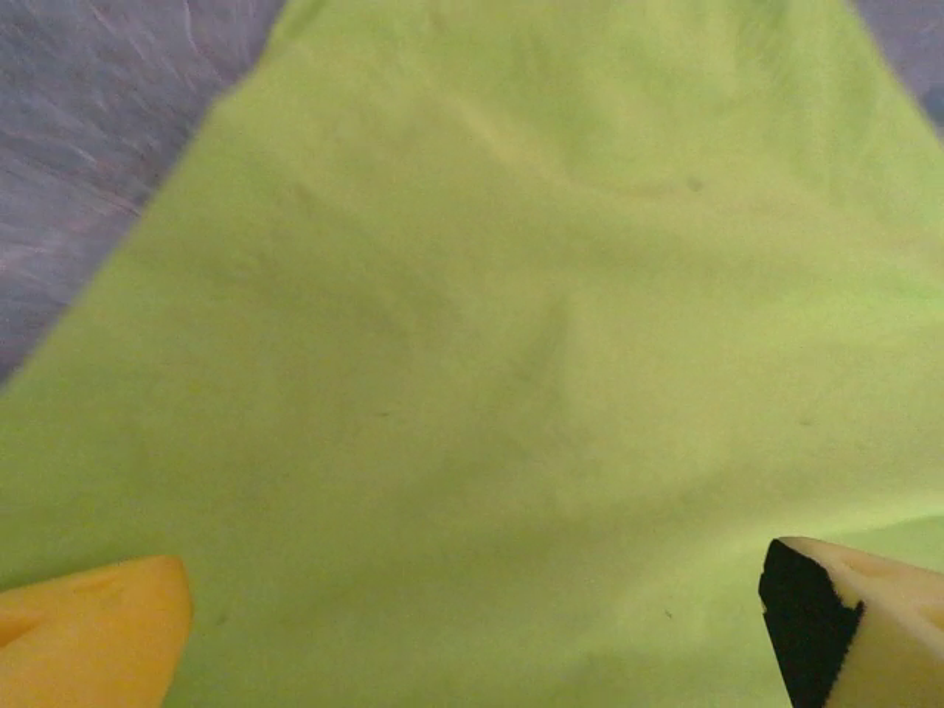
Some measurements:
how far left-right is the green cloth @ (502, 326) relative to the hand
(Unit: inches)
0.3 inches right.
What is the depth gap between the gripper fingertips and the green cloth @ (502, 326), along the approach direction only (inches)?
Roughly 2.8 inches ahead of the tips.
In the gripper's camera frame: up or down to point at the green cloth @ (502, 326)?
Nudge it up.
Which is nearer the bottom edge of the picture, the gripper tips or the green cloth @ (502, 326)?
The gripper tips are nearer the bottom of the picture than the green cloth @ (502, 326).
